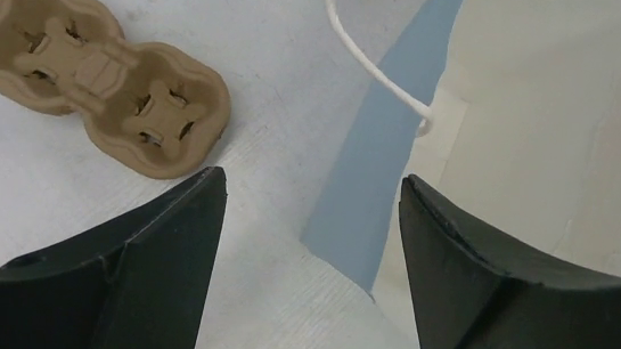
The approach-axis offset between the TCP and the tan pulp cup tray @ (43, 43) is 22.7 centimetres.
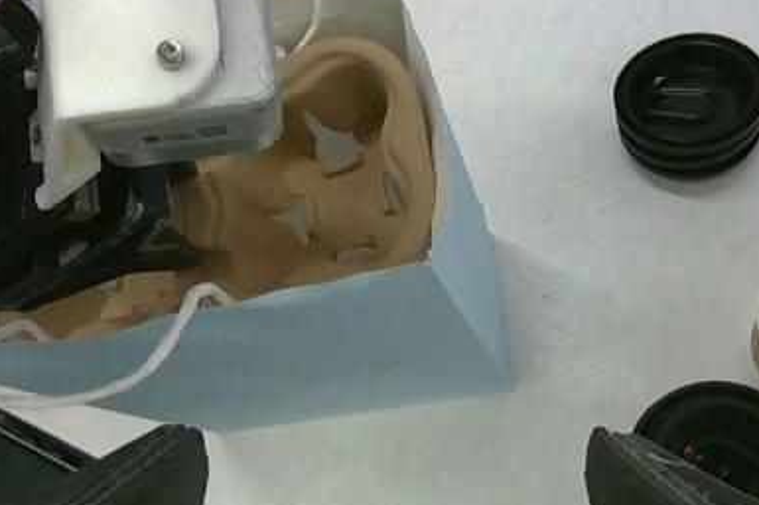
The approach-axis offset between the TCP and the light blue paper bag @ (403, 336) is 11.8 centimetres.
